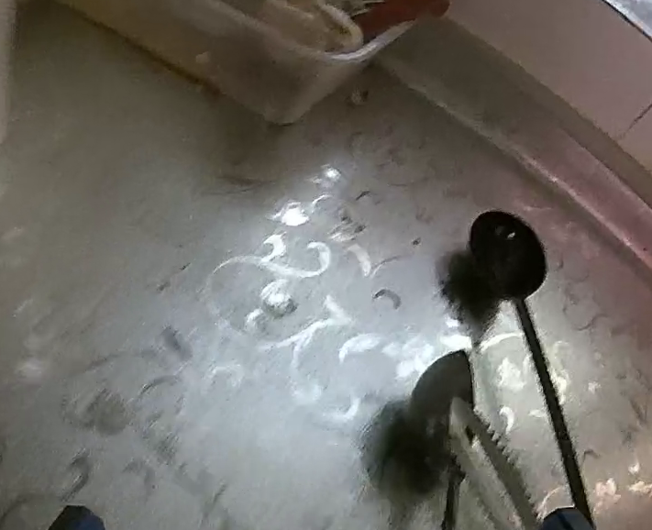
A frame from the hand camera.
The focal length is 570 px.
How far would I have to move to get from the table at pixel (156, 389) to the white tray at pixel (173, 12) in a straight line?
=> 181 mm
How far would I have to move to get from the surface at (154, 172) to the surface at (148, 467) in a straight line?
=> 130 mm
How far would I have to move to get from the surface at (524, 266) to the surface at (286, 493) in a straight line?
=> 157 mm
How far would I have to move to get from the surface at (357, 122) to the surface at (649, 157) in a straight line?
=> 193 mm
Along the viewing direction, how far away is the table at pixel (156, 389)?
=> 184 mm
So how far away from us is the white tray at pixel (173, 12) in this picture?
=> 251 mm
